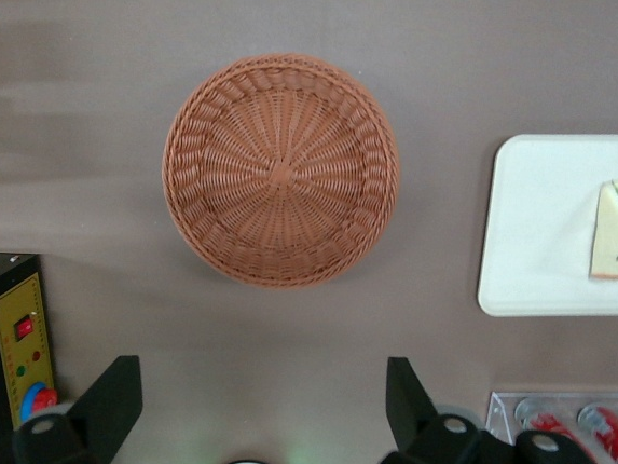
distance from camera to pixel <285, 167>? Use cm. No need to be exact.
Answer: approx. 56 centimeters
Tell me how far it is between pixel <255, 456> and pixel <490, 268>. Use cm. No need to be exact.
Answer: approx. 49 centimeters
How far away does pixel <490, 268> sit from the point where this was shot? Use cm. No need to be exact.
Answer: approx. 62 centimeters
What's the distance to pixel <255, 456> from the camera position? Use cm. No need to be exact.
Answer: approx. 70 centimeters
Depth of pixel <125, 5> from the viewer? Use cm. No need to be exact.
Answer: approx. 51 centimeters
